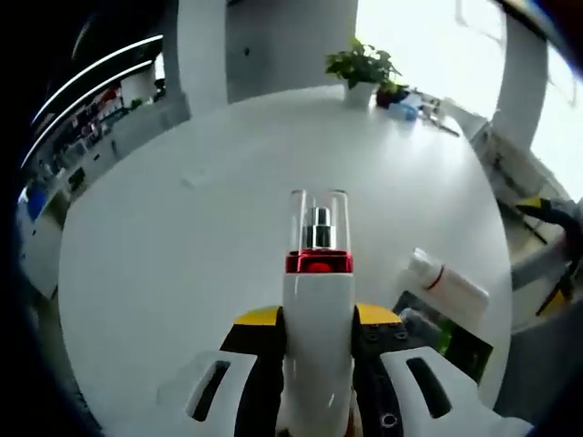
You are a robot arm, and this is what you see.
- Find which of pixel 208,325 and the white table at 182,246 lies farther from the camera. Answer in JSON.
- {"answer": "white table at 182,246"}
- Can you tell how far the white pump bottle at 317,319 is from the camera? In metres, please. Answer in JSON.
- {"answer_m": 0.091}
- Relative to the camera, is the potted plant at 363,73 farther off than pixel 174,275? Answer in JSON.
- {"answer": true}
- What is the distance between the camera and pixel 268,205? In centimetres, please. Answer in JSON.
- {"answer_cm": 27.0}
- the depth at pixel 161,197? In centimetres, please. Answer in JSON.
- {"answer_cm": 28.3}
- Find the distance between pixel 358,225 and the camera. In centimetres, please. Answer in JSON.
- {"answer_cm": 24.9}
